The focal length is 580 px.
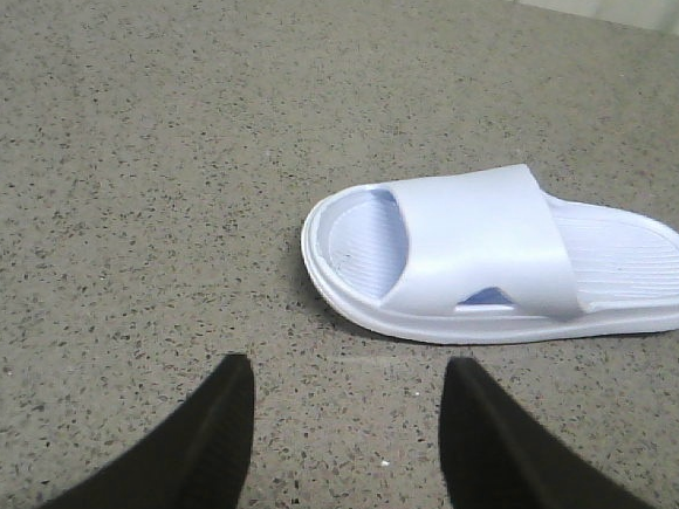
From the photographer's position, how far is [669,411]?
30.3 centimetres

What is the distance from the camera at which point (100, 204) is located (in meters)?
0.30

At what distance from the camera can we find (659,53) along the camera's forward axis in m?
0.57

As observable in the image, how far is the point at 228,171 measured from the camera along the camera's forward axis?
33.9 cm

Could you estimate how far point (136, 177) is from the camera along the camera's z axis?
321 millimetres

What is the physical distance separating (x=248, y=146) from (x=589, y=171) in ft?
0.82

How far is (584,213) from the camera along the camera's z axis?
1.125ft

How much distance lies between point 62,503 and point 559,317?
0.27 metres

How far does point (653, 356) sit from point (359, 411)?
0.579 ft

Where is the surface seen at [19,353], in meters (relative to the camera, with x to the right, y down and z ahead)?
(-0.133, 0.041, 0.247)

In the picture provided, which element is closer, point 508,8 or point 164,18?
point 164,18

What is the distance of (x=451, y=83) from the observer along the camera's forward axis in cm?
45.1

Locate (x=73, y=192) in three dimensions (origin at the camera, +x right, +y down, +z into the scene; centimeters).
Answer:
(-13.8, -3.2, 30.5)

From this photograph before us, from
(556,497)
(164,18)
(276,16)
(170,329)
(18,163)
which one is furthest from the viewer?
(276,16)

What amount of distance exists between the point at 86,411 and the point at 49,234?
95mm

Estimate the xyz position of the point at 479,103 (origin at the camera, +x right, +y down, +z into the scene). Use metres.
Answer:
(0.109, -0.117, 0.443)

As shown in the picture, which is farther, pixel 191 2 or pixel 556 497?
pixel 191 2

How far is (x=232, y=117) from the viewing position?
36.9 centimetres

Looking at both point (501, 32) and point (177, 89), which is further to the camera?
point (501, 32)

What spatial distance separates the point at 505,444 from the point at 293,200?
0.869 ft

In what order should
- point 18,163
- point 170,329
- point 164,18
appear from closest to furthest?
1. point 170,329
2. point 18,163
3. point 164,18

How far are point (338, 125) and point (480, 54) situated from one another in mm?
180

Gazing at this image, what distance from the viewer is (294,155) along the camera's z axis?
14.20 inches
